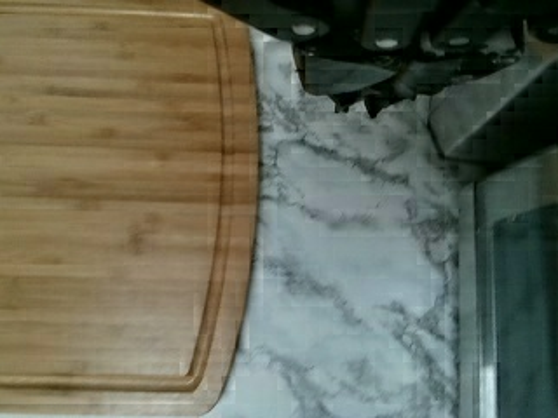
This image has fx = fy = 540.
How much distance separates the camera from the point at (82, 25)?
The point at (82, 25) sits about 15.2in away.
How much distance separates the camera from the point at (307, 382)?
The point at (307, 382) sits about 14.3in away.
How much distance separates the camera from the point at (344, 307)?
The point at (344, 307) sits about 14.8in away.
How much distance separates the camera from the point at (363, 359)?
The point at (363, 359) sits about 14.5in away.
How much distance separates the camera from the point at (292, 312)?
The point at (292, 312) sits about 14.7in away.
